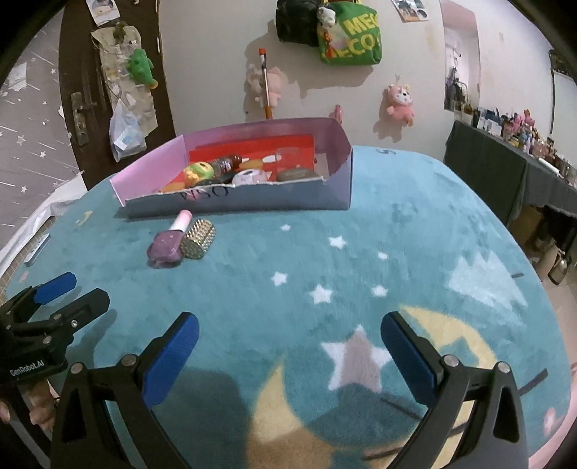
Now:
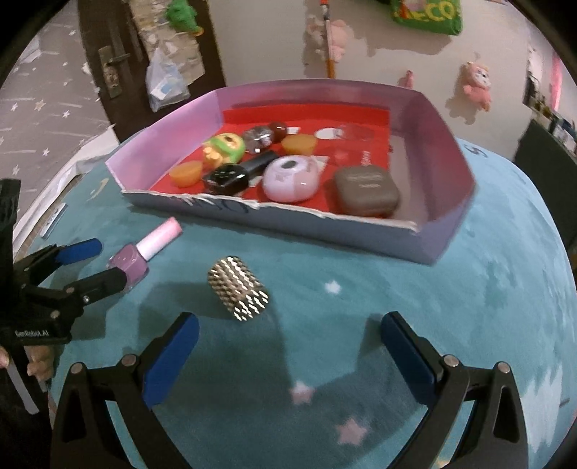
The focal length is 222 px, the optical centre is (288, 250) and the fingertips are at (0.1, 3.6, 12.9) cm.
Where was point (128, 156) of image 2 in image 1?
[124, 178]
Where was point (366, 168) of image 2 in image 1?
[297, 169]
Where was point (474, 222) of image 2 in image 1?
[379, 186]
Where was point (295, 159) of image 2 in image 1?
[251, 170]
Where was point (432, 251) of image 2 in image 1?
[342, 196]
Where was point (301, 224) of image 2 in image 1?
[260, 197]
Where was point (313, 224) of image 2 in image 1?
[268, 193]
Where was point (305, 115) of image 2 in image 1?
[253, 148]
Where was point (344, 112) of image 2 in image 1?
[280, 142]
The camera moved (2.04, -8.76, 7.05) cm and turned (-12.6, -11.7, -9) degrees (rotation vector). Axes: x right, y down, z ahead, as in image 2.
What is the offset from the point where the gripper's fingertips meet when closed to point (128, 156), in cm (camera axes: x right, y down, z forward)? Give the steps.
Match in image 1: (124, 178)
Lens distortion: significant, but it mostly cancels in the depth
With the camera's turn undone = (124, 178) rotated by (12.6, 11.7, 9) degrees = (189, 110)
Disparity in x = 189 - 128 = 61 px
Pixels from centre = 189 - 288 = -99 px
Depth = (focal length × move right - pixels from centre × move ahead) / disparity = (222 × 2.04 - (-99) × 7.05) / 61 = (452.88 - (-697.95)) / 61 = 1150.83 / 61 = 18.9 cm
Right of the camera ≈ -18.5 cm
Down from the camera ≈ -10.9 cm
From the fingertips = (right, down, depth) - fingertips = (-18.5, -10.9, 18.9) - (0.1, 3.6, 12.9) = (-18.6, -14.5, 6.0) cm
If I closed now, would that point be between the fingertips? no
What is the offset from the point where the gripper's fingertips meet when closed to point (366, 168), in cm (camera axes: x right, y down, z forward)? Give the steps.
Match in image 1: (297, 169)
Lens distortion: small
With the camera's turn undone = (297, 169) rotated by (12.6, 11.7, 9) degrees = (366, 110)
Disparity in y = 110 - 168 = -58 px
Pixels from centre = 110 - 250 = -140 px
Depth = (focal length × move down - pixels from centre × move ahead) / disparity = (222 × (-8.76) - (-140) × 7.05) / (-58) = (-1944.72 - (-987)) / (-58) = -957.72 / (-58) = 16.5 cm
Right of the camera ≈ 6.3 cm
Down from the camera ≈ -6.7 cm
From the fingertips = (right, down, depth) - fingertips = (6.3, -6.7, 16.5) - (0.1, 3.6, 12.9) = (6.2, -10.3, 3.6) cm
If I closed now, would that point be between the fingertips? no
